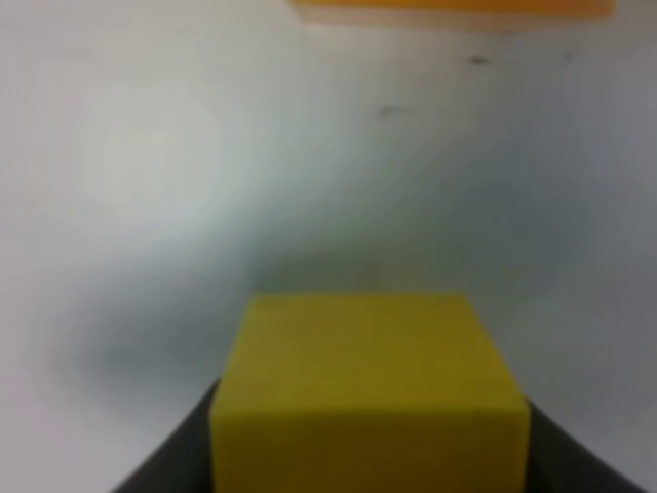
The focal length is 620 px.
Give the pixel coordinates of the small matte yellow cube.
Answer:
[368,374]

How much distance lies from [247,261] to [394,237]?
2.8 centimetres

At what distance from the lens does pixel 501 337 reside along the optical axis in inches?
4.84

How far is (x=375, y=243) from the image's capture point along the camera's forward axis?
0.117m

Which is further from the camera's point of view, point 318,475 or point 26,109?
point 26,109

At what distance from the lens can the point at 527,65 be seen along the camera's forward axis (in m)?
0.107

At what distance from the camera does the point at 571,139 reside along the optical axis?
0.366 feet

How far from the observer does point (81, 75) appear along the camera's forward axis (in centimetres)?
10.6

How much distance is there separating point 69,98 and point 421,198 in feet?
0.211

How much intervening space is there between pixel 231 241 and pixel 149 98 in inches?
1.14

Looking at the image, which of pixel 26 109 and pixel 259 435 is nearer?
pixel 259 435

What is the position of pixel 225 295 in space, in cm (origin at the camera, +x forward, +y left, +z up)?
(11.9, 1.9, -0.9)

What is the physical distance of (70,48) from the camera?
105mm

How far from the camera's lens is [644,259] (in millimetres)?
119

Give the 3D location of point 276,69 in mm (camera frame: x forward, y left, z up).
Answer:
(107, 8, 31)

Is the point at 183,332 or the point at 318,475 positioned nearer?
the point at 318,475

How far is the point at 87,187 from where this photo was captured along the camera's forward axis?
0.368 ft

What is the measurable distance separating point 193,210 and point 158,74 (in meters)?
0.024
